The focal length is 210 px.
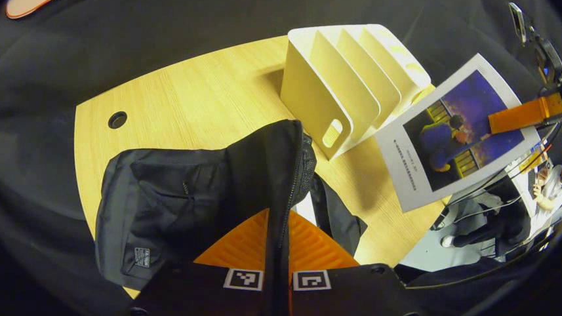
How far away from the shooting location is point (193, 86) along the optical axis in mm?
466

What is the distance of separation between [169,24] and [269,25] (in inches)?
12.19

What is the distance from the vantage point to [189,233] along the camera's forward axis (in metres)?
0.280

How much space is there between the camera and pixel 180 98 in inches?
17.49

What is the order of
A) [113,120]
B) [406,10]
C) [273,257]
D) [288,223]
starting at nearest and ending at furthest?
[273,257] → [288,223] → [113,120] → [406,10]

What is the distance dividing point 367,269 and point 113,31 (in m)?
0.561

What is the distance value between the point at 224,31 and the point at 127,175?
18.80 inches

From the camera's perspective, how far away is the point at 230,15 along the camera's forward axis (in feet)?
1.339

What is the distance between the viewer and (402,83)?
16.29 inches

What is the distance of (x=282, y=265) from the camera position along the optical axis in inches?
3.33

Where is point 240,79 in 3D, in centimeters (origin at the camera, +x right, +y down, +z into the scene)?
(-10.4, -22.8, 49.9)

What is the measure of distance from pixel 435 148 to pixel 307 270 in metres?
0.290

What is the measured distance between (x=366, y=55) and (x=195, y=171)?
1.416ft

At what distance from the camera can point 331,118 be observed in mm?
357

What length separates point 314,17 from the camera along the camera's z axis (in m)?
0.558

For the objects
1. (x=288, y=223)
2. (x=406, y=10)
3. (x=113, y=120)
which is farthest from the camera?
(x=406, y=10)

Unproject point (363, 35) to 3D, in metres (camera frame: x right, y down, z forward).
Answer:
(0.219, -0.347, 0.421)

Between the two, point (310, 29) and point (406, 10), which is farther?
point (406, 10)

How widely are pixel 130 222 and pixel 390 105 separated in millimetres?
563

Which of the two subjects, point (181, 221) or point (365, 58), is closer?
point (181, 221)

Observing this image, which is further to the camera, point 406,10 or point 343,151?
point 406,10

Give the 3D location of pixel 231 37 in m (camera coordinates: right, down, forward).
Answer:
(-0.144, -0.388, 0.498)

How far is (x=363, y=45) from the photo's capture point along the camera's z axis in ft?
1.442
